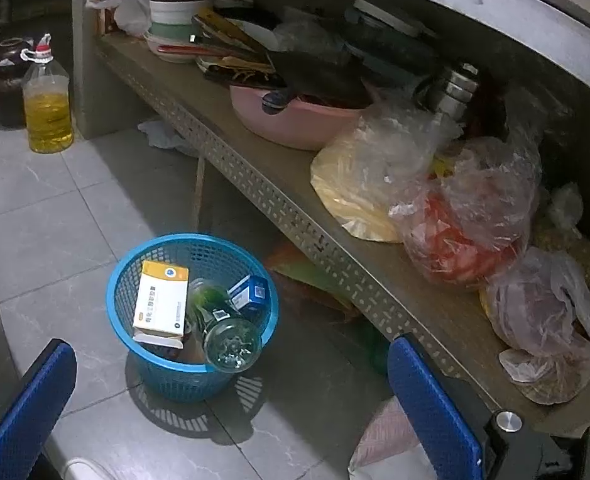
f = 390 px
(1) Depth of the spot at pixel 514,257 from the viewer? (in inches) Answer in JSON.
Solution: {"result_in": 15.7}
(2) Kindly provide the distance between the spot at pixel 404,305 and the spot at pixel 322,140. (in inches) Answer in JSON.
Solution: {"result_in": 11.1}
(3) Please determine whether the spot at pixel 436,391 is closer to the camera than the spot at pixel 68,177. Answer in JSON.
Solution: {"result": true}
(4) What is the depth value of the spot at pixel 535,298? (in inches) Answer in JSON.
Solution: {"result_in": 14.3}
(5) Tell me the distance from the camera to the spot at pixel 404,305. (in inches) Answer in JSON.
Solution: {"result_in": 16.5}
